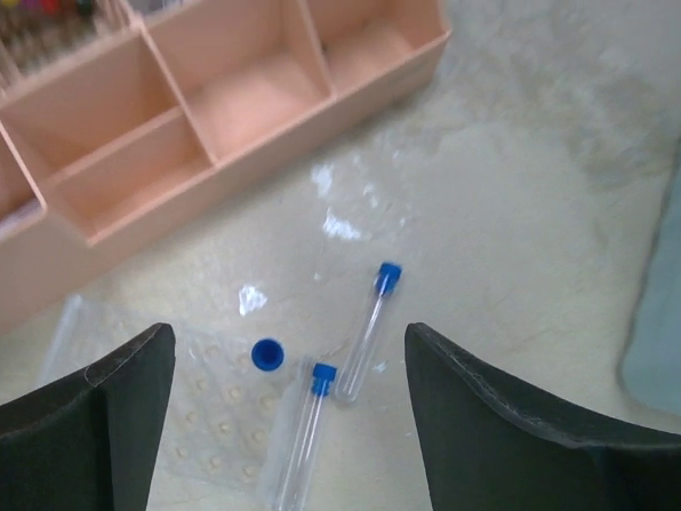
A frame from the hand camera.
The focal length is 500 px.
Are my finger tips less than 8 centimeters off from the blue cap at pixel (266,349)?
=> yes
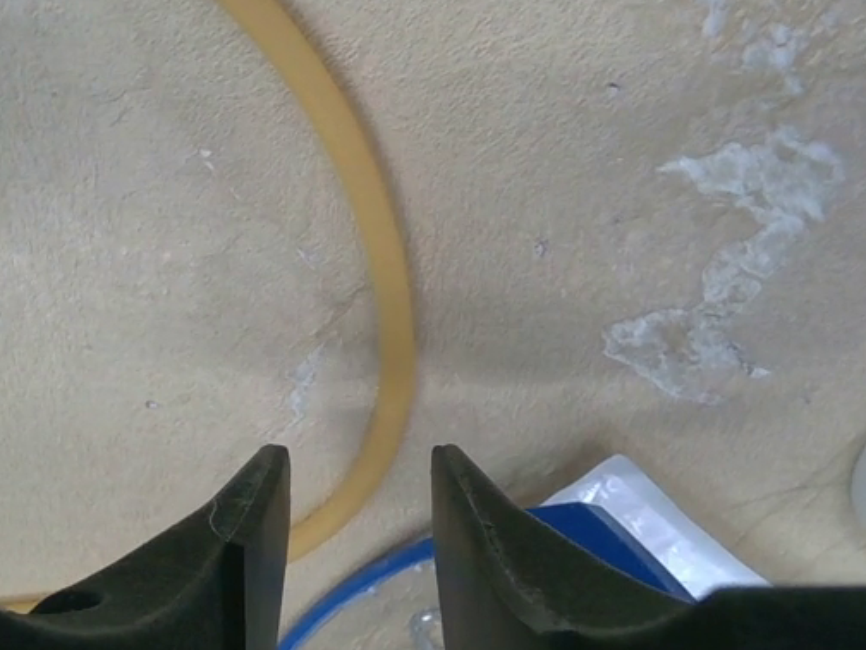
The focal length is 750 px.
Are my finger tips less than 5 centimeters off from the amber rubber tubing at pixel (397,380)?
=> yes
